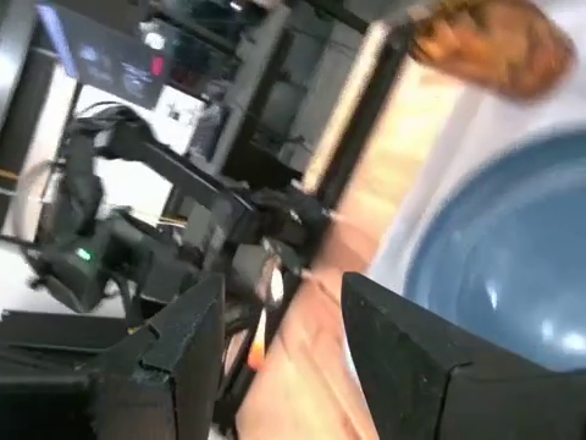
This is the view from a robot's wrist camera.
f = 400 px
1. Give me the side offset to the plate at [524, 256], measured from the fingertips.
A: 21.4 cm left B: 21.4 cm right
B
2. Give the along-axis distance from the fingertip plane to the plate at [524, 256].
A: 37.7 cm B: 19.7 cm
B
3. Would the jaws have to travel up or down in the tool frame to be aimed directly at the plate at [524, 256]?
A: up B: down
B
